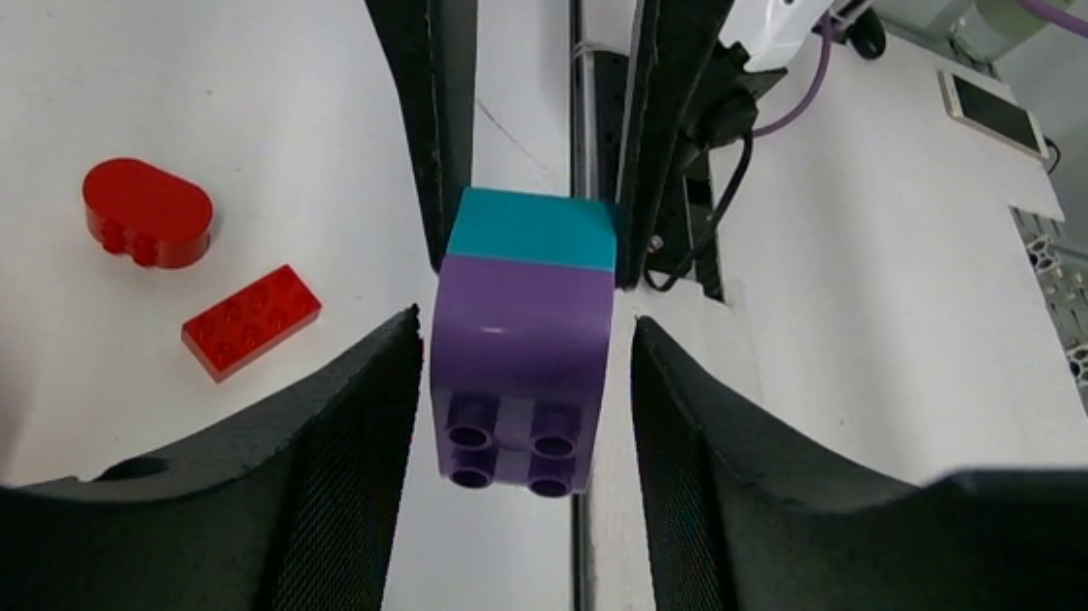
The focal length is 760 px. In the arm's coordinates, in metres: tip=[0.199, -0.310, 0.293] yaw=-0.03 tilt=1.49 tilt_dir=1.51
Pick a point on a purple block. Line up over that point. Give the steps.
Purple block: at (522, 329)
Where the gripper would land: (521, 328)
Gap right in the image ≈ -0.005 m
Gap up in the image ≈ -0.008 m
Image right, in the arm's axes = (cos(yaw), sin(yaw)) = (cos(-0.03), sin(-0.03)) = (1.000, -0.030)
Image up, in the arm's axes = (-sin(yaw), cos(yaw)) = (0.030, 1.000)
Move = gap right × image right + gap up × image up = -0.005 × (1.000, -0.030) + (-0.008) × (0.030, 1.000) = (-0.005, -0.008) m
New position = tip + move = (0.199, -0.310) + (-0.005, -0.008) = (0.194, -0.318) m
Distance to move = √((-0.005)² + (-0.008)²) = 0.009 m
Already lined up (within 0.02 m)? 0.009 < 0.02, so yes
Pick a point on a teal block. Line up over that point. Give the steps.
Teal block: at (501, 224)
Where the gripper would land: (521, 328)
Gap right in the image ≈ -0.009 m
Gap up in the image ≈ 0.014 m
Image right, in the arm's axes = (cos(yaw), sin(yaw)) = (cos(-0.03), sin(-0.03)) = (1.000, -0.030)
Image up, in the arm's axes = (-sin(yaw), cos(yaw)) = (0.030, 1.000)
Move = gap right × image right + gap up × image up = -0.009 × (1.000, -0.030) + 0.014 × (0.030, 1.000) = (-0.009, 0.014) m
New position = tip + move = (0.199, -0.310) + (-0.009, 0.014) = (0.190, -0.296) m
Distance to move = √((-0.009)² + 0.014²) = 0.017 m
Already lined up (within 0.02 m)? 0.017 < 0.02, so yes
